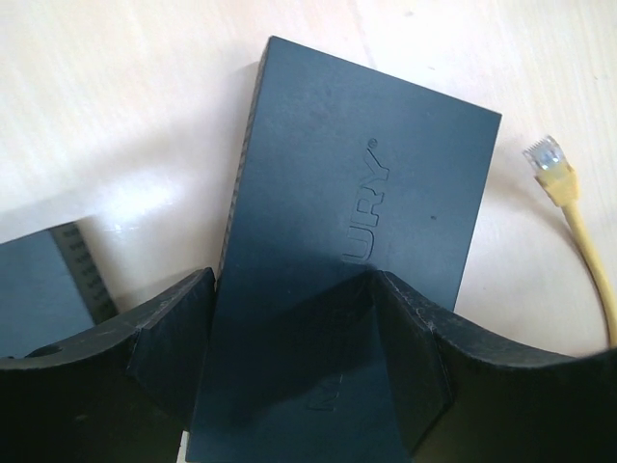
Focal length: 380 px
- Give the depth of the spot at pixel (x=296, y=260) relative to the camera.
- ~136 millimetres
- Report the depth value at the spot at pixel (x=584, y=224).
- ~200 millimetres
- the depth at the spot at pixel (x=375, y=419)?
- ~153 millimetres
